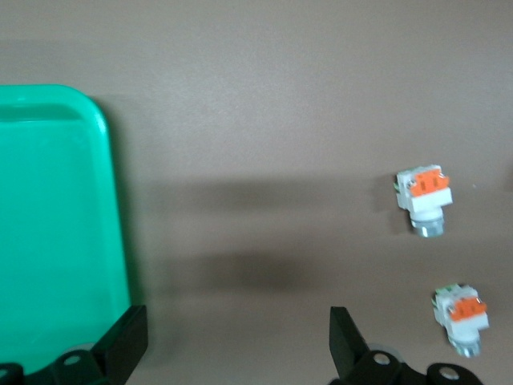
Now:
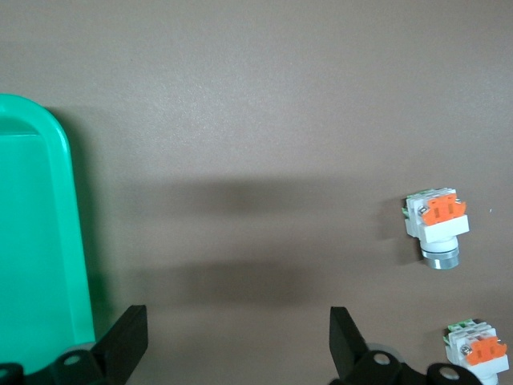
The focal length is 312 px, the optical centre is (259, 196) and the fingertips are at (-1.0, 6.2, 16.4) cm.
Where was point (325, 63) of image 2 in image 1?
[324, 55]
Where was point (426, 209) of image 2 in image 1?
[413, 182]
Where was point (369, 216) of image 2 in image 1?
[364, 191]
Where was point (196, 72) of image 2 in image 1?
[212, 64]
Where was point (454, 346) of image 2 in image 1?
[440, 307]
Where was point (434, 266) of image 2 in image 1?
[422, 234]
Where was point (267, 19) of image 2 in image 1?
[273, 17]
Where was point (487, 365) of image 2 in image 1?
[469, 321]
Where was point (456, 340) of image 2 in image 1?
[442, 301]
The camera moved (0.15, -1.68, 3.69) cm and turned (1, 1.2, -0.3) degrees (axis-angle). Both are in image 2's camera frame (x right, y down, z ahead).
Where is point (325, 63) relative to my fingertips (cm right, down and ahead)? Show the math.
In image 1: (324, 55)
Lens distortion: small
Without the rotation = (324, 55) rotated by (-1, -1.2, 0.3) degrees = (317, 62)
Parallax in x = 317 − 325 = -8 px, too small to triangulate
Estimated depth ≈ 24.3 cm
Right of the camera = (x − centre x) × depth / focal length = (325 − 259) × 24.3 / 312 = 5.1 cm
Down from the camera = (y − centre y) × depth / focal length = (63 − 196) × 24.3 / 312 = -10.4 cm
From the fingertips = (right, down, depth) − fingertips = (5.1, -10.4, 24.3) − (-1.0, 6.2, 16.4) = (6.1, -16.6, 7.9) cm
If I closed now, would that point be between the fingertips? no
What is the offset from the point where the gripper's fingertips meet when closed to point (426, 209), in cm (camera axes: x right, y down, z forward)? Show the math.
In image 1: (413, 182)
Lens distortion: small
Without the rotation = (413, 182) rotated by (-1, -1.2, 0.3) degrees = (405, 188)
Parallax in x = 405 − 426 = -21 px
Pixels from centre = 405 − 259 = 146 px
Depth = (focal length × move right − pixels from centre × move ahead) / parallax = (312 × 0.15 − 146 × 3.69) / (-21) = (46.8 − 538.74) / (-21) = -491.94 / (-21) = 23.4 cm
Right of the camera ≈ 12.7 cm
Down from the camera ≈ 1.0 cm
From the fingertips = (right, down, depth) − fingertips = (12.7, 1.0, 23.4) − (-1.0, 6.2, 16.4) = (13.7, -5.2, 7.0) cm
If I closed now, would that point be between the fingertips? no
